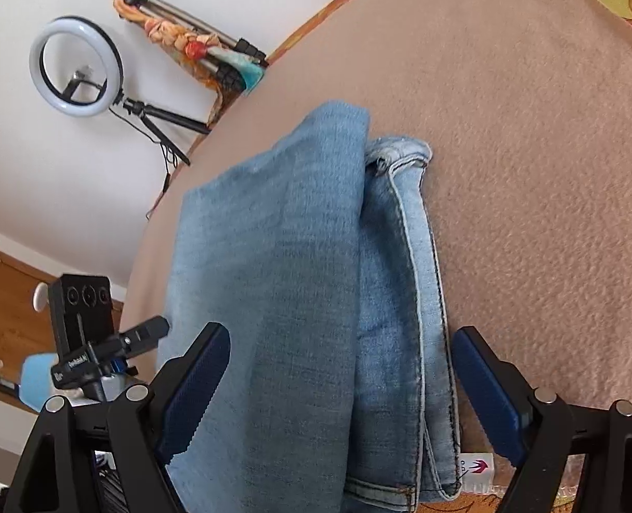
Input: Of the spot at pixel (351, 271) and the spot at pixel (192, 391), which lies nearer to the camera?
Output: the spot at pixel (192, 391)
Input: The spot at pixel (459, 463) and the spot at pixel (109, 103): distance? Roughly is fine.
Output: 0.75 m
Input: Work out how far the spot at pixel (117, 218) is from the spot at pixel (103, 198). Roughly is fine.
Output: 0.14 m
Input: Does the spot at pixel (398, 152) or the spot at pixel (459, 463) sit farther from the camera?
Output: the spot at pixel (398, 152)
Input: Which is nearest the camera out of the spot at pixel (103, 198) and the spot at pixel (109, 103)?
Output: the spot at pixel (109, 103)
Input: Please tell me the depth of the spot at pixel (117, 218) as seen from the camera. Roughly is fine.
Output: 1.09 m
